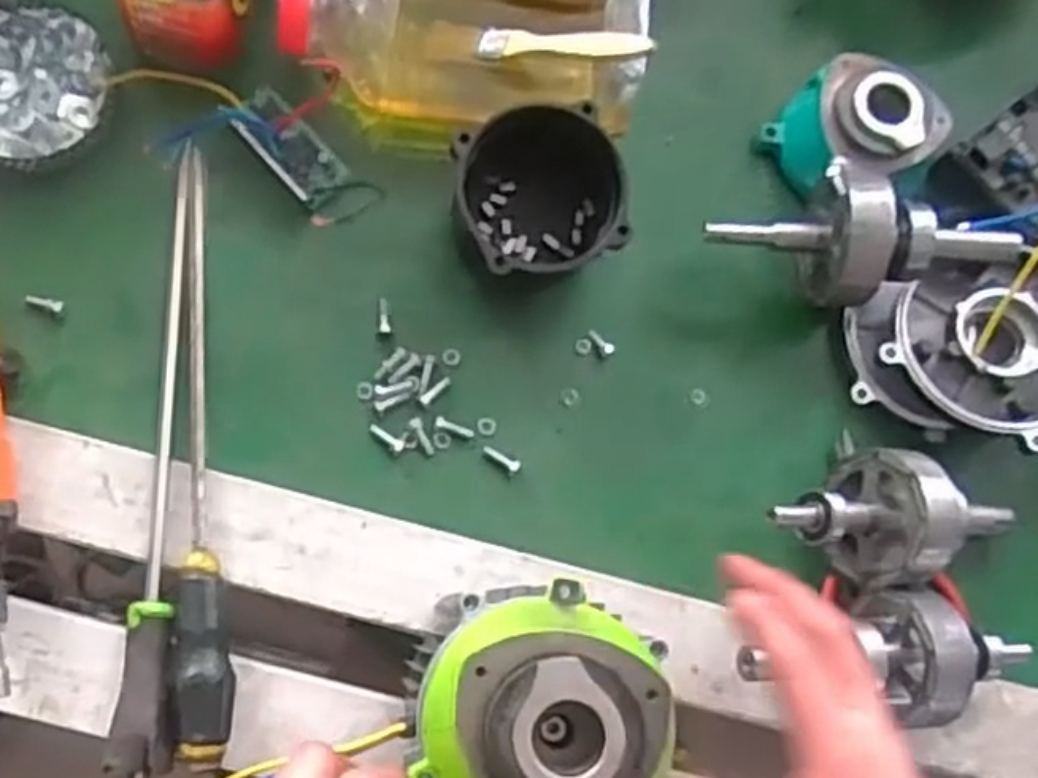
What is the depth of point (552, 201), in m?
0.579
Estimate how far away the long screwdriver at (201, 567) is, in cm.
59.4
